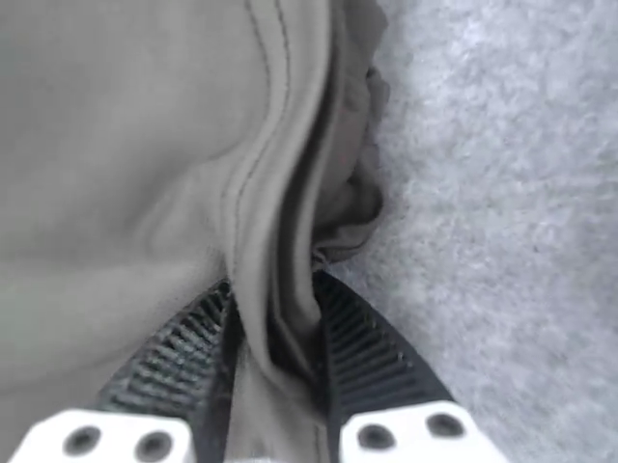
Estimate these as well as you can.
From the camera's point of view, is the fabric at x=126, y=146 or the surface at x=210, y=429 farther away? The fabric at x=126, y=146.
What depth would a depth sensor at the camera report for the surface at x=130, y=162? Around 120 millimetres.
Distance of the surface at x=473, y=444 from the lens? Around 71 millimetres.
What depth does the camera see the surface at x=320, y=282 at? Around 117 millimetres.
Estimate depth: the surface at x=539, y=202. Around 111 millimetres.
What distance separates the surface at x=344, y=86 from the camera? Around 98 millimetres.
